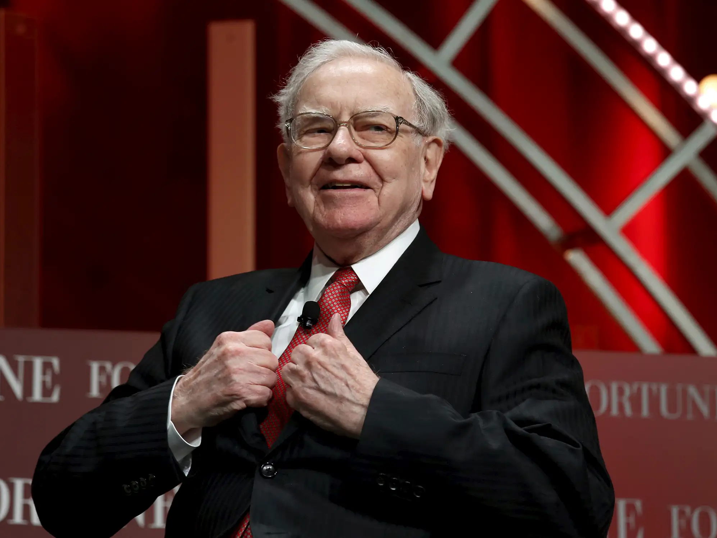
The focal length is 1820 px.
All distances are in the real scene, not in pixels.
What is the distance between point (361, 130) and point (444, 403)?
803mm

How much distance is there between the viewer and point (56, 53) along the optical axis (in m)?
7.29

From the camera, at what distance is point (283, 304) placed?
12.6 ft

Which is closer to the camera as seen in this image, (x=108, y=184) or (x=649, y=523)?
(x=649, y=523)

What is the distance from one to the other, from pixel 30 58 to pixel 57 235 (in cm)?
93

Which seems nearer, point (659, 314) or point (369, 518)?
point (369, 518)

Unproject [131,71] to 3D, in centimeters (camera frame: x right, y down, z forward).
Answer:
(-91, -80, 735)

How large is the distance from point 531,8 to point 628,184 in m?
0.80

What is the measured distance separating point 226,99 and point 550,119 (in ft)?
5.23

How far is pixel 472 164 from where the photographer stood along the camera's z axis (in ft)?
24.1

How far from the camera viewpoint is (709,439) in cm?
565

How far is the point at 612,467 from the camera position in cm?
562

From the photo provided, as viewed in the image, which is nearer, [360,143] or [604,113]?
[360,143]

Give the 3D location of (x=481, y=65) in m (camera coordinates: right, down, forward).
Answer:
(0.50, -0.83, 7.39)

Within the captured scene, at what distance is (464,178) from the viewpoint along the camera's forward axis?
7341 mm

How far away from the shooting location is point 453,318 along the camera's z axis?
3469mm

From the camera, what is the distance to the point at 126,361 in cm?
557

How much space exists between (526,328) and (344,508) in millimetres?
501

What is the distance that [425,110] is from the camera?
12.8 feet

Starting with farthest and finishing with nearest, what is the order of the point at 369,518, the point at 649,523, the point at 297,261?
the point at 297,261
the point at 649,523
the point at 369,518

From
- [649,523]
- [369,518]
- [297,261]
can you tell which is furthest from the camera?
[297,261]

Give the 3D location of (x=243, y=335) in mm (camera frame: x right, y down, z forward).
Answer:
(-209, 121, 3332)

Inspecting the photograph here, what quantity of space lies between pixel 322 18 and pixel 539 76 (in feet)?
3.88
